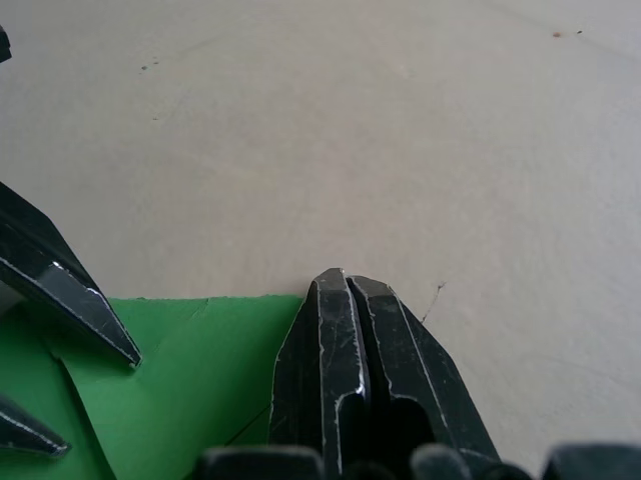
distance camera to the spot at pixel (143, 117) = 15.0 cm
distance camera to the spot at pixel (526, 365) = 9.3 cm
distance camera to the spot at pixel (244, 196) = 12.6 cm
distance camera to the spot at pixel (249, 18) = 18.3 cm
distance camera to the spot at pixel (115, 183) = 13.2 cm
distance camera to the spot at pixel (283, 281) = 10.8 cm
